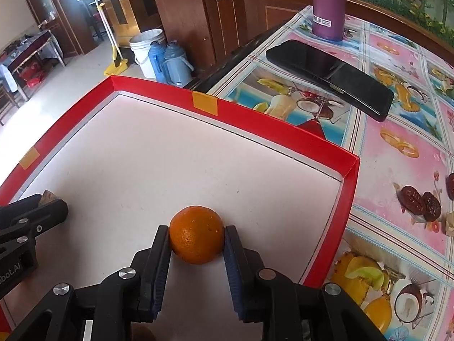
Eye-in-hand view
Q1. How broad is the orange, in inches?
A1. Around 1.1 inches.

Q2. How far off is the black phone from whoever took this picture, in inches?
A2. Around 7.9 inches.

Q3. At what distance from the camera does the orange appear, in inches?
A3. Around 4.1 inches.

